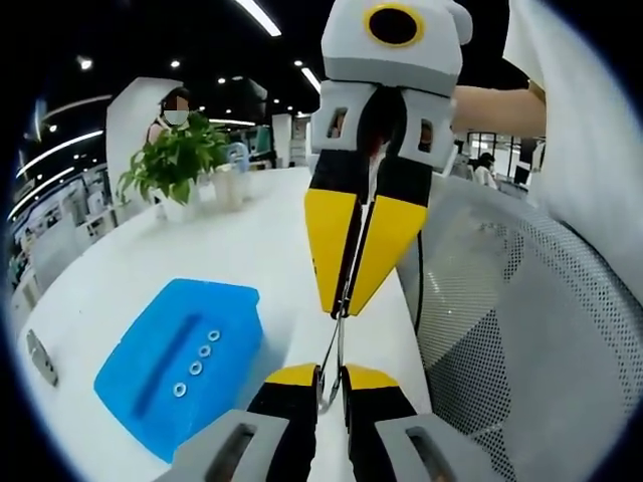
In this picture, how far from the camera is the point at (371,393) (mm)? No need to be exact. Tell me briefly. That's 73 mm.
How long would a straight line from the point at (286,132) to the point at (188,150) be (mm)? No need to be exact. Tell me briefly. Around 5606 mm, point to point.
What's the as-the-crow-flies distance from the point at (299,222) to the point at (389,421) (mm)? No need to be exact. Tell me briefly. About 458 mm apart.
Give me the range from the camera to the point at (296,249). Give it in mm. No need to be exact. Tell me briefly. It's roughly 365 mm from the lens.
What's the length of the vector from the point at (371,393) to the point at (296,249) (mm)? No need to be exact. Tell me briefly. I'd say 312 mm.
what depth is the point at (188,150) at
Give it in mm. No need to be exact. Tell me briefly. I'd estimate 417 mm.
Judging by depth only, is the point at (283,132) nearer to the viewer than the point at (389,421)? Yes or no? no
